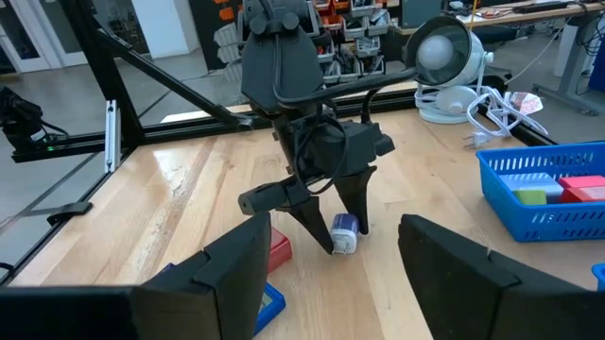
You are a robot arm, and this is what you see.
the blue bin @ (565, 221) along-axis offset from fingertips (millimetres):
161
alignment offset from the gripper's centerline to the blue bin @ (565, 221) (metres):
right 0.242, then down 0.094
